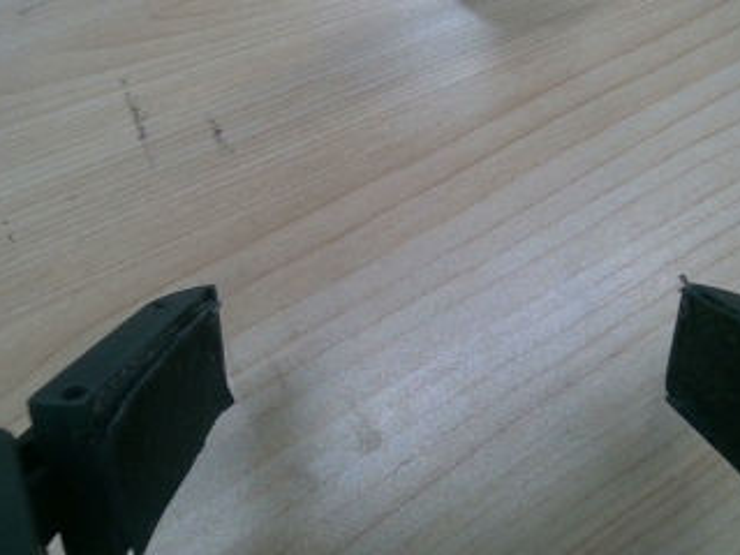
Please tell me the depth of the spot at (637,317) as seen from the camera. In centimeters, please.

Approximately 11.9 cm

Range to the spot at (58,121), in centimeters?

Approximately 16.1 cm

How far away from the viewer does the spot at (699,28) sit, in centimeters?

Approximately 16.1 cm

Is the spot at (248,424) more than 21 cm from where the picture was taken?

No

